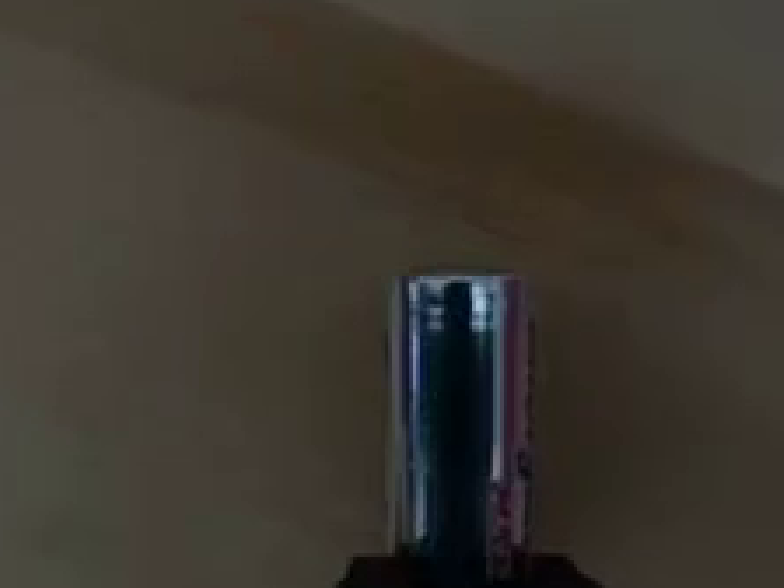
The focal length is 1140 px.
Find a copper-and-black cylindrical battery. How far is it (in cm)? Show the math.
Location: (460, 313)
Edge pixels: (393, 528), (526, 528)
Size in the image = 526 - 393 = 133 px
Actual size ≈ 1.1 cm
Depth = focal length · actual size / size in the image = 1140 · 1.1 / 133 = 9.4 cm
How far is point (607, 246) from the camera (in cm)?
10.2
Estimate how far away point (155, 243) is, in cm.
10.6
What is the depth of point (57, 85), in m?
0.104
